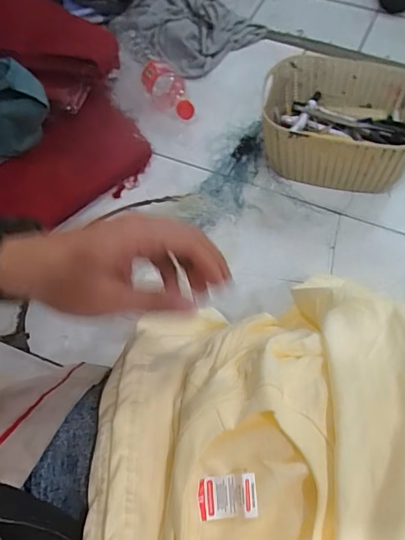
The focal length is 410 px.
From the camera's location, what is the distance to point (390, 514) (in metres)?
0.24

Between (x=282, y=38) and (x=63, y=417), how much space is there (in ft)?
3.12

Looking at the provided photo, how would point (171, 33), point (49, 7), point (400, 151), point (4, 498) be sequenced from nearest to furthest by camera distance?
point (4, 498) < point (400, 151) < point (49, 7) < point (171, 33)

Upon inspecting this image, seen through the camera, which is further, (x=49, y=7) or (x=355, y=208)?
(x=49, y=7)

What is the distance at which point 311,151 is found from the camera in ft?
2.08

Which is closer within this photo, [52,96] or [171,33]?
[52,96]

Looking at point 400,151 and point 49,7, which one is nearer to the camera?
point 400,151

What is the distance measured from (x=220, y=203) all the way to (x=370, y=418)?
46.4 cm

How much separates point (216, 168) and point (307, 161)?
168mm

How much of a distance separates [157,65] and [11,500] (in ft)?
2.47

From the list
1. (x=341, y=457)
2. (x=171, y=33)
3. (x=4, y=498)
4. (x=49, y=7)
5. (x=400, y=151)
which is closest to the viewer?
(x=341, y=457)

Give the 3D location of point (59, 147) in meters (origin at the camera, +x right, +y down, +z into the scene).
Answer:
(-0.215, -0.185, 0.728)

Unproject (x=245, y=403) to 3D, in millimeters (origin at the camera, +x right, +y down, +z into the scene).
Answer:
(34, 104, 305)

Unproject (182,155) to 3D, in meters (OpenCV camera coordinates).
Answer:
(-0.027, -0.194, 0.773)

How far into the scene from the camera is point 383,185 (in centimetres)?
65.9

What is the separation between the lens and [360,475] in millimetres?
263

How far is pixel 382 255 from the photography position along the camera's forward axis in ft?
2.03

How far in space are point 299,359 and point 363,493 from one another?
11.9 centimetres

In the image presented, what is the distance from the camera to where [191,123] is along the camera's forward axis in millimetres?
803

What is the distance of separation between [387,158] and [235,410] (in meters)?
0.48

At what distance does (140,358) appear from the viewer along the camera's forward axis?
0.37 m

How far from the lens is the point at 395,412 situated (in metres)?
0.28

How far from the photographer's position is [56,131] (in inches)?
27.93
